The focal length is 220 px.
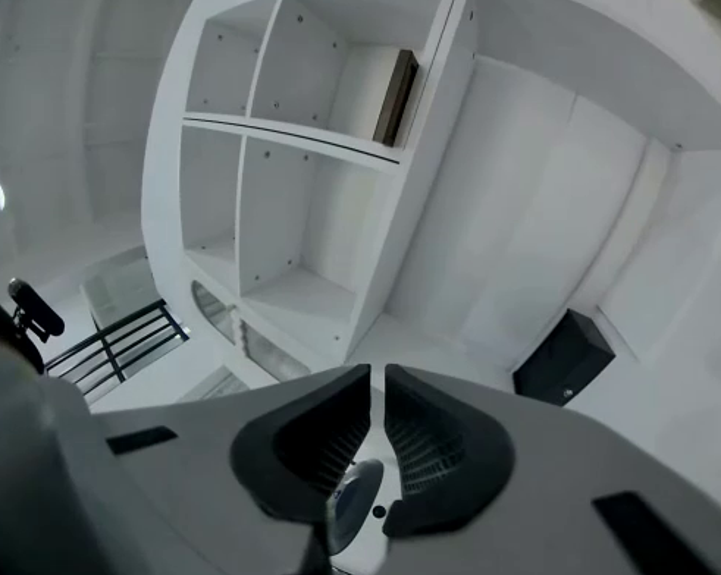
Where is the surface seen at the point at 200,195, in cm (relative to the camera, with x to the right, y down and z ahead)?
(-53.6, -28.8, 61.3)

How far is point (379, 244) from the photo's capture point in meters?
0.33

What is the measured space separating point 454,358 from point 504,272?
0.26 meters

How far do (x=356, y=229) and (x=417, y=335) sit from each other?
0.34 metres

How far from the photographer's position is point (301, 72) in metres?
0.35

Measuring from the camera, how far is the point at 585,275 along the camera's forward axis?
1.190ft

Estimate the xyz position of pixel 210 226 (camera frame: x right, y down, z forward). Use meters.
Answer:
(-0.539, -0.204, 0.697)

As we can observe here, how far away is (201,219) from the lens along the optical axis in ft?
2.16

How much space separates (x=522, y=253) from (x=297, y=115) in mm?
612

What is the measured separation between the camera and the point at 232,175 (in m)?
0.66

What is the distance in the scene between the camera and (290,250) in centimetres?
66.6

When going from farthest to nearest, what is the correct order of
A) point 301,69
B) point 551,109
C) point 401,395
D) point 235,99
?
1. point 235,99
2. point 301,69
3. point 551,109
4. point 401,395

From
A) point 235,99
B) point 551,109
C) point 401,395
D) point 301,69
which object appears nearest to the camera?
point 401,395

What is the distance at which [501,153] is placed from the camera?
1.184ft

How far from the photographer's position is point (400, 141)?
0.798 feet

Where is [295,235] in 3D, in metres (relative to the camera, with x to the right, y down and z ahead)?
(-0.200, -0.157, 0.657)

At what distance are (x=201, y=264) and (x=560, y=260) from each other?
96.9 cm

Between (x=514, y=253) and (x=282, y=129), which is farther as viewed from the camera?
(x=514, y=253)

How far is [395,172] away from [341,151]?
8.7 centimetres

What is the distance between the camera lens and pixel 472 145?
383 millimetres

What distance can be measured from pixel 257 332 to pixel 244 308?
0.09 metres

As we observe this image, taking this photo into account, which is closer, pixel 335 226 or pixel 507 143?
pixel 507 143
